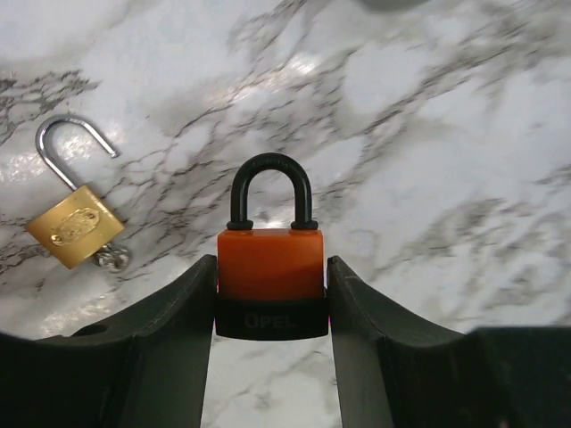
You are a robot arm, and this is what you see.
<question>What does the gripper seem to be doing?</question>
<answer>Picking up or placing a padlock</answer>
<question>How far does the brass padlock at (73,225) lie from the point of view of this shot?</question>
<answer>7.1 inches</answer>
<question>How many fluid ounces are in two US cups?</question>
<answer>16 fluid ounces</answer>
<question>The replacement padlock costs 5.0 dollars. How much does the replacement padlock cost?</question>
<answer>5.0 dollars</answer>
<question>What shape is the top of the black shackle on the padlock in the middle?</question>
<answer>A rounded arch</answer>
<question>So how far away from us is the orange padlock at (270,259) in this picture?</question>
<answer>5.2 inches</answer>
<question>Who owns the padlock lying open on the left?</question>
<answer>Can't tell from the photo</answer>
